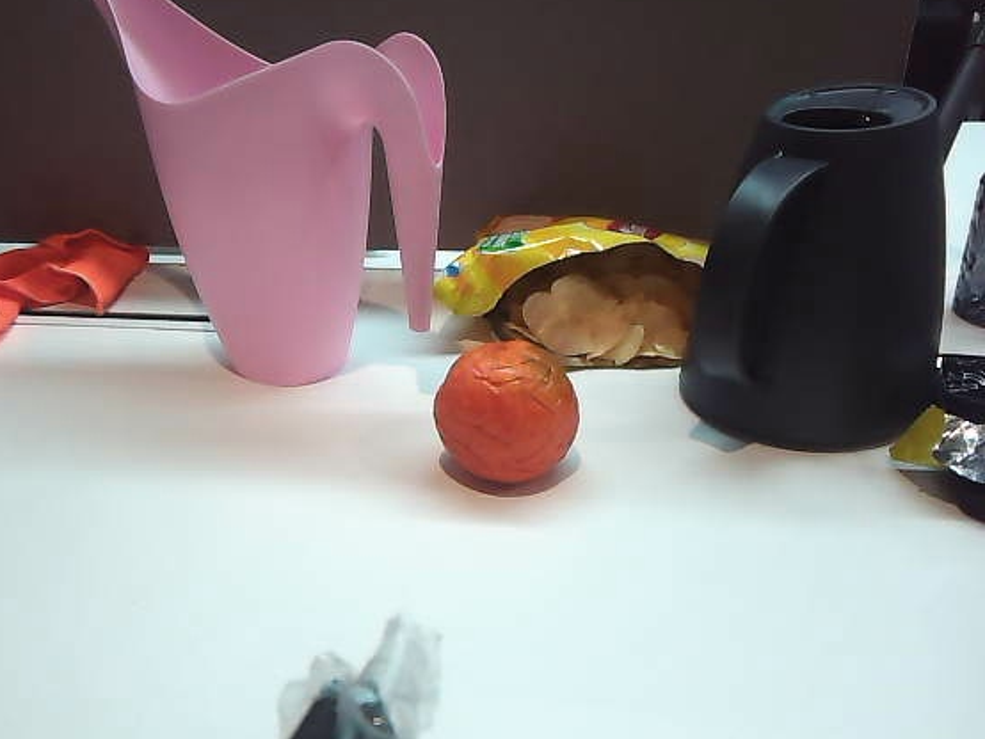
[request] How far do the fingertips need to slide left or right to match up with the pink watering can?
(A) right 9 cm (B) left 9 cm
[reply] B
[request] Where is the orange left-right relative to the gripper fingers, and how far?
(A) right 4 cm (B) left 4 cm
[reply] A
